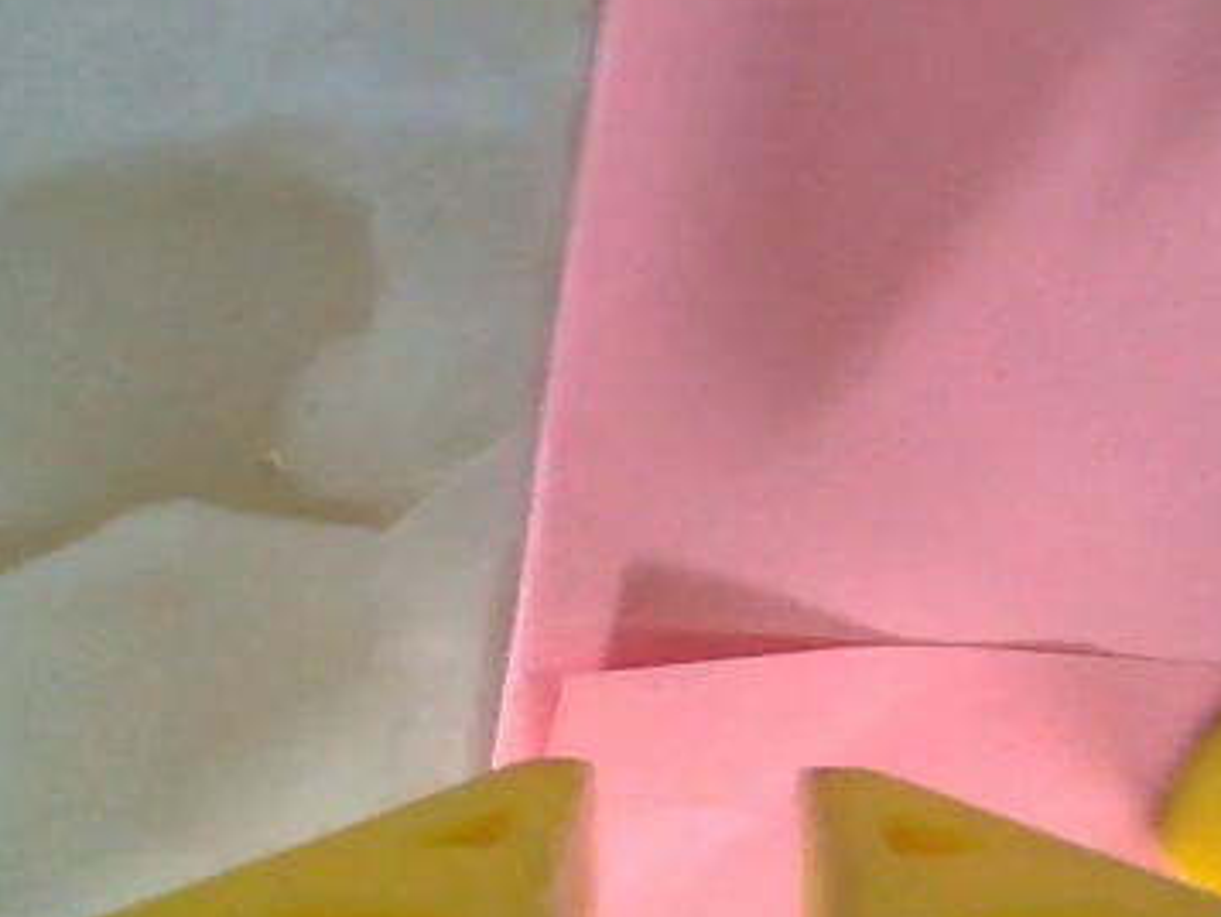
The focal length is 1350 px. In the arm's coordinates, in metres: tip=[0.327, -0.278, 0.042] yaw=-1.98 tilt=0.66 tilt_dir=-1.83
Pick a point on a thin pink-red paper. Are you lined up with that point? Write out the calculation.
Thin pink-red paper: at (1085, 261)
Where the gripper would land, going straight down: (538, 687)
Gap right in the picture ≈ 0.061 m
Gap up in the picture ≈ 0.027 m
Picture right, in the arm's axes = (cos(yaw), sin(yaw)) = (cos(-1.98), sin(-1.98)) = (-0.398, -0.917)
Picture up, in the arm's axes = (-sin(yaw), cos(yaw)) = (0.917, -0.398)
Move = gap right * picture right + gap up * picture up = 0.061 * (-0.398, -0.917) + 0.027 * (0.917, -0.398) = (0.000, -0.067) m
Target = tip + move = (0.327, -0.278) + (0.000, -0.067) = (0.327, -0.345) m
Distance to move = sqrt(0.000^2 + (-0.067)^2) = 0.067 m
Lined up (within 0.02 m)? 0.067 >= 0.02, so no
